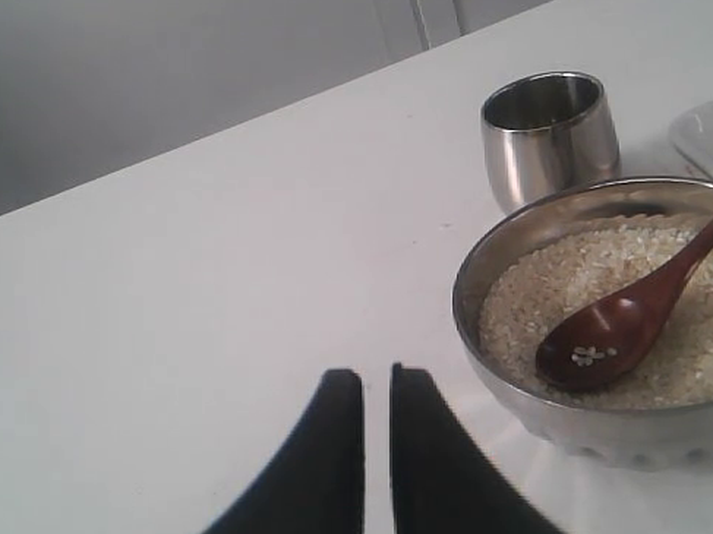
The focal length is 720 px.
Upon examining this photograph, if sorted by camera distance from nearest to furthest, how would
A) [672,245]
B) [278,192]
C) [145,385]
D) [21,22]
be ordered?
1. [672,245]
2. [145,385]
3. [278,192]
4. [21,22]

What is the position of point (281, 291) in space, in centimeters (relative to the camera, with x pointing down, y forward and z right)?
(1.8, 53.4, -5.5)

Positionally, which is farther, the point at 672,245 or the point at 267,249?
the point at 267,249

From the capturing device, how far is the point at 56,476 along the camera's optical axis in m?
0.477

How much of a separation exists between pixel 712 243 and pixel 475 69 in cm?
40.1

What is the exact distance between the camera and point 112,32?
920mm

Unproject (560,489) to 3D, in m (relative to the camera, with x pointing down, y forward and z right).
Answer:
(0.113, 0.376, 0.104)

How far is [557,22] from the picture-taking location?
723mm

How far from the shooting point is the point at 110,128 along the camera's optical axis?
1.029 meters

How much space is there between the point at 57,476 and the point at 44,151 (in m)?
0.676

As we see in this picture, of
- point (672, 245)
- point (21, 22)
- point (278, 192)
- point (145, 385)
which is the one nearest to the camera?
point (672, 245)

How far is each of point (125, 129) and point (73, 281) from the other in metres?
0.469

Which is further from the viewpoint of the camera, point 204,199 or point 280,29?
point 280,29

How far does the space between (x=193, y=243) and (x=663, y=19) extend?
0.477 m

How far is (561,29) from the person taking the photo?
0.709m

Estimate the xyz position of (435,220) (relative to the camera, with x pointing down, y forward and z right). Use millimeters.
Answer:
(-35, 540, 60)

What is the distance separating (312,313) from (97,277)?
0.222 meters

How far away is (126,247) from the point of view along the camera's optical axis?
0.639m

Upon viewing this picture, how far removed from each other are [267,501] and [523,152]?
1.299ft

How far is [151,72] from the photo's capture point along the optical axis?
0.972m

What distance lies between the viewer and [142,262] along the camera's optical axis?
0.616m

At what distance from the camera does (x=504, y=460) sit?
0.368m

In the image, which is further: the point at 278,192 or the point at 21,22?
the point at 21,22
